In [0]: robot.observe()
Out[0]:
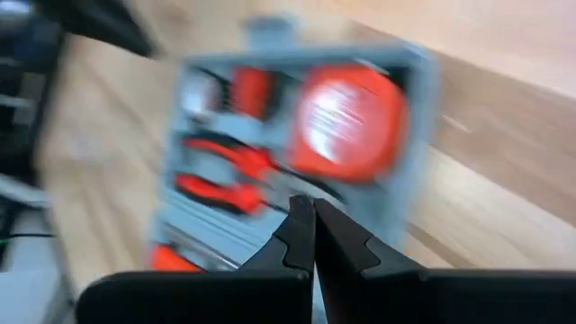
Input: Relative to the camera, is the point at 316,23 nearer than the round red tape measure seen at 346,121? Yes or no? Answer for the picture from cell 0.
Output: No
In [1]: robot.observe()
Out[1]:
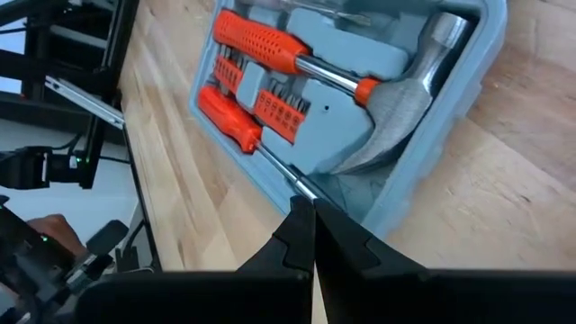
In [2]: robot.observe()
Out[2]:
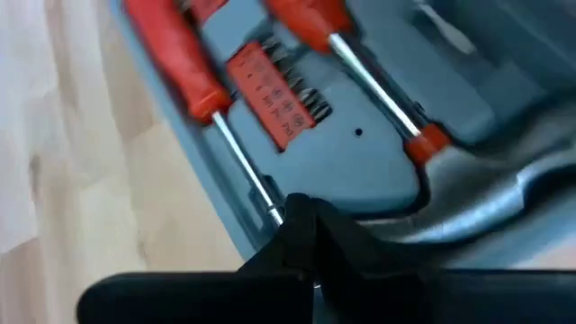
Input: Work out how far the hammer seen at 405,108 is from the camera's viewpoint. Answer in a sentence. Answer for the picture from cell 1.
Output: The camera is separated from the hammer seen at 405,108 by 0.108 metres.
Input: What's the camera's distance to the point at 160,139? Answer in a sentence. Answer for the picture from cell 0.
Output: In camera coordinates, the point at 160,139 has a depth of 0.306 metres.
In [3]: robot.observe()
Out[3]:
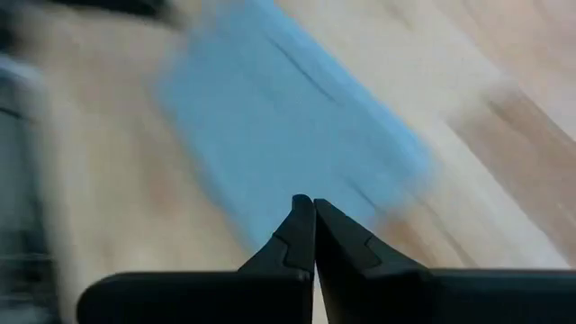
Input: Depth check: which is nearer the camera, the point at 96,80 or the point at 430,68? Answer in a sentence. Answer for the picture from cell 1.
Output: The nearer to the camera, of the point at 96,80 and the point at 430,68, is the point at 430,68.
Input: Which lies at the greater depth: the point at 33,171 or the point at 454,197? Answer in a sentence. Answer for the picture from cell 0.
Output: Between the point at 33,171 and the point at 454,197, the object deeper in the scene is the point at 33,171.
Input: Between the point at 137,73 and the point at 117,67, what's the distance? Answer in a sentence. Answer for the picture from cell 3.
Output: Going straight from the point at 137,73 to the point at 117,67 covers 0.040 metres.
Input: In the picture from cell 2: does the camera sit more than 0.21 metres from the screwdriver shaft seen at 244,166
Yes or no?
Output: No
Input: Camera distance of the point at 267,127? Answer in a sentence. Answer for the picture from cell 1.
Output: Looking through the camera, the point at 267,127 is about 0.172 metres away.
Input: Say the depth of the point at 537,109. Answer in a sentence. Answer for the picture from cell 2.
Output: The range from the camera to the point at 537,109 is 0.089 metres.
